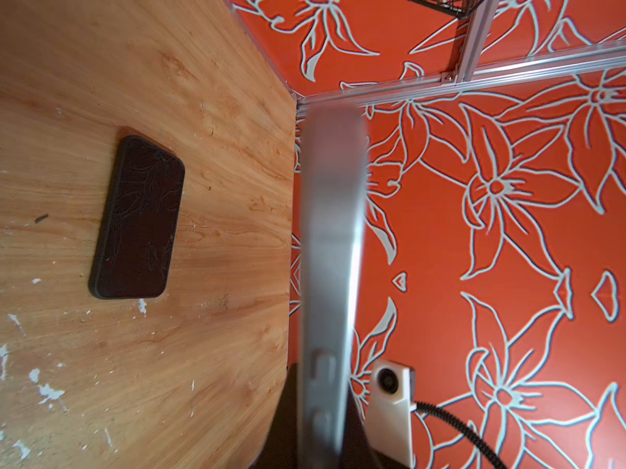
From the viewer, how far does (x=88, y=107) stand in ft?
0.746

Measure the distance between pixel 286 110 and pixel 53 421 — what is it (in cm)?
58.4

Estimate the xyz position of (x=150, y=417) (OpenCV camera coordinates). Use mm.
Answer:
(-177, 186, 291)

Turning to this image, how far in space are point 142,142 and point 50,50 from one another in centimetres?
8.6

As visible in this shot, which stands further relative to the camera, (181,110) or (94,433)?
(181,110)

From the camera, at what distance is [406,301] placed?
62.2 cm

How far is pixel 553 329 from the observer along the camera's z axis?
52.7 centimetres

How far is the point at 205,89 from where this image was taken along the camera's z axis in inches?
14.22

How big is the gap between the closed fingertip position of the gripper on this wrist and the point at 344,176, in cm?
7.8

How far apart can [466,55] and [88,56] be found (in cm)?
60.2

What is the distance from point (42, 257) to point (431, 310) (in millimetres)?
639

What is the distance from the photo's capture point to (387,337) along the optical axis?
63.2 cm

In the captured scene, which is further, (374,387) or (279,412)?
(374,387)

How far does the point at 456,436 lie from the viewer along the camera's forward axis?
0.572 meters

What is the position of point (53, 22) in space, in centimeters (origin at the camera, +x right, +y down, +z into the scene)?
(-20.7, -15.8, 20.2)

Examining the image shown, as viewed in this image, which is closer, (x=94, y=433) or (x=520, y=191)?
(x=94, y=433)

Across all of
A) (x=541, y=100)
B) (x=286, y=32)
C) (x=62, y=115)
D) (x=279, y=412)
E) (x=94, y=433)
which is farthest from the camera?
(x=541, y=100)

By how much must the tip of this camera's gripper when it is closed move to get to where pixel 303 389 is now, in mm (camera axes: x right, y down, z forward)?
(0, -17, -39)

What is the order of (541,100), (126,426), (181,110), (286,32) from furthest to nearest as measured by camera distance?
(541,100)
(286,32)
(181,110)
(126,426)

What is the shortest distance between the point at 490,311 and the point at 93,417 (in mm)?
656

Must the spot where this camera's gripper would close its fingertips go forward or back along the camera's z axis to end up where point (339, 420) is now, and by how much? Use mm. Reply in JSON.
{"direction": "back", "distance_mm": 37}

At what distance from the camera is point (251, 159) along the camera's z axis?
47.1 cm

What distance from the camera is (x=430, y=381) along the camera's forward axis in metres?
0.596

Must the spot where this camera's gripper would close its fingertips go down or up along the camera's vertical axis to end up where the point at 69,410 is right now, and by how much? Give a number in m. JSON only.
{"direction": "down", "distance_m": 0.088}

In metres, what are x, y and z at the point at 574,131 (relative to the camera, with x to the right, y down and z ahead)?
(0.534, -0.197, 0.535)

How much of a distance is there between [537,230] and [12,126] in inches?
30.21

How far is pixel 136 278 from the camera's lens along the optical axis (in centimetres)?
26.4
